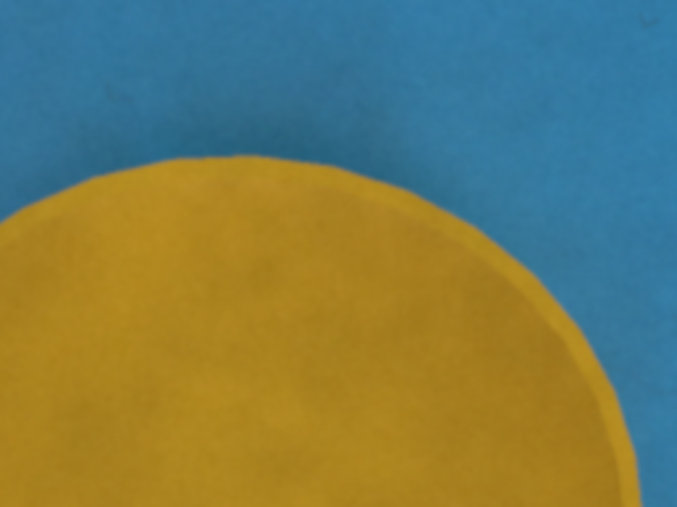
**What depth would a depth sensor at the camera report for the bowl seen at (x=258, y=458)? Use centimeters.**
roughly 18.7 centimetres

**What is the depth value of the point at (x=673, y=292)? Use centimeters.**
roughly 19.3 centimetres

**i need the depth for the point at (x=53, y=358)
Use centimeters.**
roughly 17.6 centimetres

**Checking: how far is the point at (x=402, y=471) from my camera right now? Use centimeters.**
roughly 19.0 centimetres

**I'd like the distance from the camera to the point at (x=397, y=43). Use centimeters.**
roughly 18.1 centimetres

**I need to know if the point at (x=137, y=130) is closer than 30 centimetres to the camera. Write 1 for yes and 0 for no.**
1

